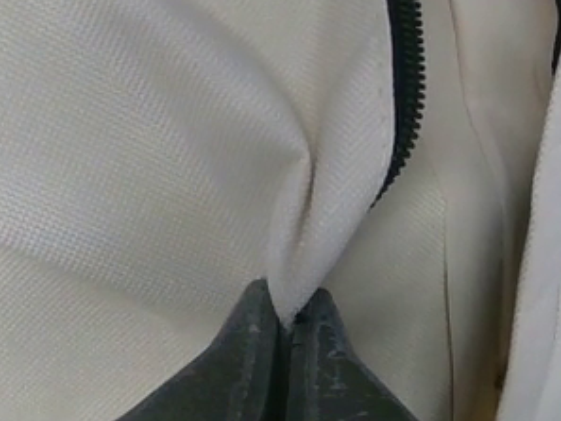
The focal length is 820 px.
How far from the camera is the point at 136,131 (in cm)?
17.7

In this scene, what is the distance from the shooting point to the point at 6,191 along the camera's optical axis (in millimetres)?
174

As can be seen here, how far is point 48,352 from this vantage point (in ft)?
0.598

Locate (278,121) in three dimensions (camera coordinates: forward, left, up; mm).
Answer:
(180, 0, 20)

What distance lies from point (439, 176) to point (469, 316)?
39mm

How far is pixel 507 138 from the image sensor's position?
22.4 centimetres

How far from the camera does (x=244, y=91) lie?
17.8 cm

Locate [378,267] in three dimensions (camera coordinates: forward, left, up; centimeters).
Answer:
(21.3, -2.6, -1.5)

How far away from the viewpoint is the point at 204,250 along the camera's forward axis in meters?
0.182

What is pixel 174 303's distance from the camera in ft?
0.604

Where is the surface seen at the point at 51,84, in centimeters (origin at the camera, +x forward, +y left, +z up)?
(17.3, 4.7, 2.7)

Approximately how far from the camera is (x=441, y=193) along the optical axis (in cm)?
21.7

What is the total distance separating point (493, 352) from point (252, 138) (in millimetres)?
98

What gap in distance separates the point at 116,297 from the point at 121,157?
31 millimetres

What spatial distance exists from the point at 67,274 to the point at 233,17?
0.067 meters

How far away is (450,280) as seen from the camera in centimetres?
21.8

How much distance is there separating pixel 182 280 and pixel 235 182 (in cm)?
2.5
